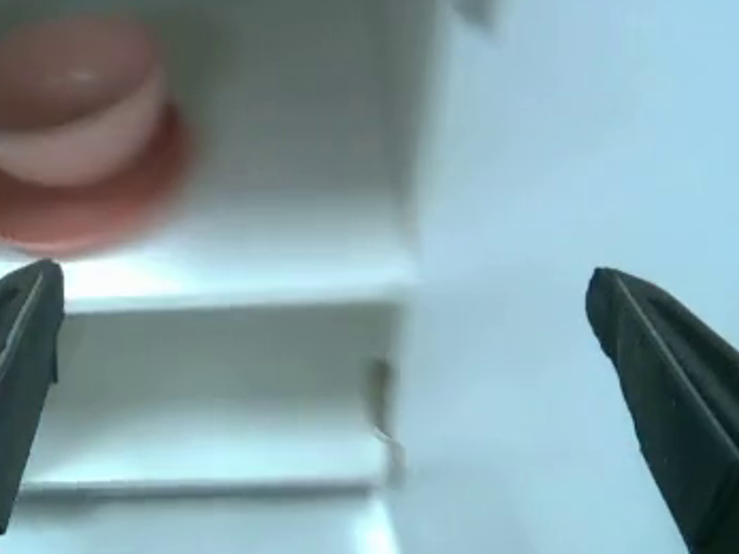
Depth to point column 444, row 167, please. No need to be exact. 34 cm
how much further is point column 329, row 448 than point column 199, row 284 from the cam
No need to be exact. 23 cm
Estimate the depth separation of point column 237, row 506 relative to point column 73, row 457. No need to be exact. 11 cm
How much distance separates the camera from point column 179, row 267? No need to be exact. 44 cm
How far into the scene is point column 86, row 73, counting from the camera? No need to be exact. 50 cm
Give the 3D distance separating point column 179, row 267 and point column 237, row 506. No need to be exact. 41 cm
